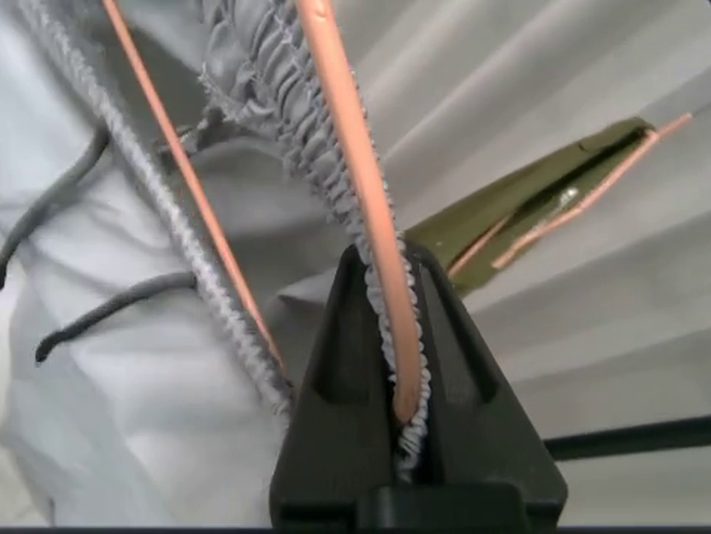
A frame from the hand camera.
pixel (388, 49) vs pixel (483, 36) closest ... pixel (483, 36)
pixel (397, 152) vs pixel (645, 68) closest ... pixel (645, 68)
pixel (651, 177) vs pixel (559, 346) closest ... pixel (651, 177)
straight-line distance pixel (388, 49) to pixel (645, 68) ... 63 centimeters
